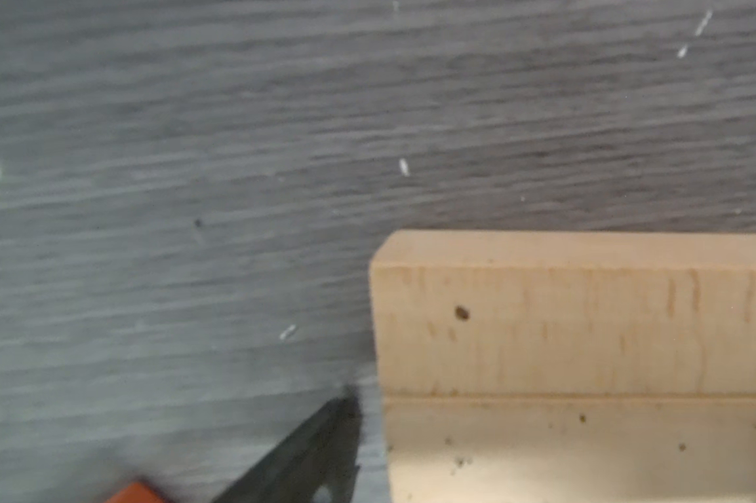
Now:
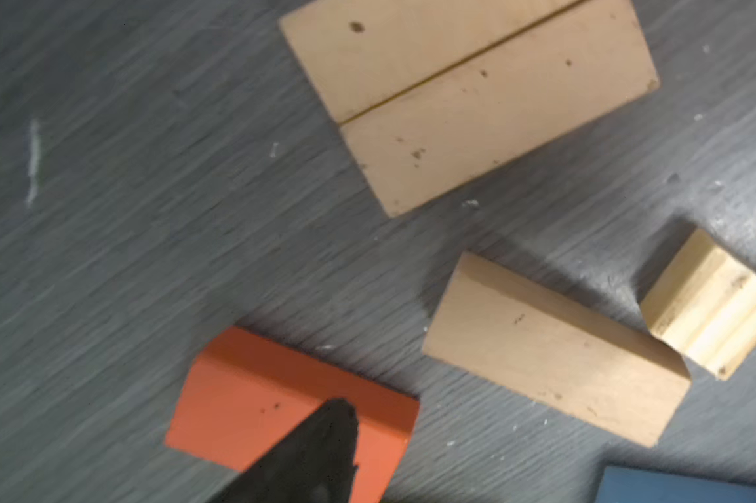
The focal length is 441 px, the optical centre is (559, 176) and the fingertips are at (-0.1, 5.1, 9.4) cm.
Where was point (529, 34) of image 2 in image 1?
[655, 403]
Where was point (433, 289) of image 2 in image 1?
out of view
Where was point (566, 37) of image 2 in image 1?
[693, 423]
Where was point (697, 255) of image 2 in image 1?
out of view
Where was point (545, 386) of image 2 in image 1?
out of view
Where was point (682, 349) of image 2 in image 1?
out of view
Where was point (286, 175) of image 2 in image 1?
[287, 362]
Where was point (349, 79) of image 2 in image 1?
[422, 358]
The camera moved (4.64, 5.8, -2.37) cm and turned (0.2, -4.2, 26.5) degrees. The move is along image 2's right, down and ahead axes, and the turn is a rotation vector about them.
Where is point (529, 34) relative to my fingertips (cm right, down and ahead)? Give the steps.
In image 1: (655, 403)
Lens distortion: small
With the camera's turn undone = (655, 403) rotated by (-0.2, 4.2, -26.5) degrees = (784, 335)
Shift in y = 335 − 34 = 301 px
Pixels from centre = 335 − 176 = 159 px
Depth = (focal length × move down − pixels from centre × move ahead) / shift = (441 × 5.8 − 159 × (-2.37)) / 301 = (2557.8 − (-376.83)) / 301 = 2934.63 / 301 = 9.7 cm
Right of the camera = (x − centre x) × depth / focal length = (529 − 559) × 9.7 / 441 = -0.7 cm
Down from the camera = (y − centre y) × depth / focal length = (34 − 176) × 9.7 / 441 = -3.1 cm
Offset = (right, down, depth) − fingertips = (-0.7, -3.1, 9.7) − (-0.1, 5.1, 9.4) = (-0.6, -8.2, 0.3) cm
Between the fingers? no
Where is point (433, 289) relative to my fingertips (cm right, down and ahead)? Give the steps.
In image 1: out of view, so can't triangulate
Depth by eye ≈ 13.0 cm
Right of the camera ≈ -3.7 cm
Down from the camera ≈ 3.1 cm
Offset = (right, down, depth) − fingertips = (-3.7, 3.1, 13.0) − (-0.1, 5.1, 9.4) = (-3.6, -2.0, 3.6) cm
Between the fingers? no
